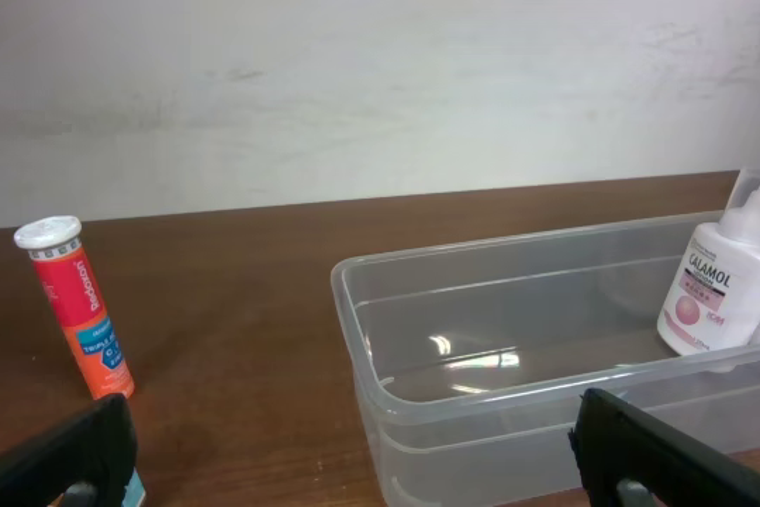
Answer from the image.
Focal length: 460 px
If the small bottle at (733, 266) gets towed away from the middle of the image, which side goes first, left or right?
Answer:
Right.
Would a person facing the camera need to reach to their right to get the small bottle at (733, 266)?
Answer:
No.
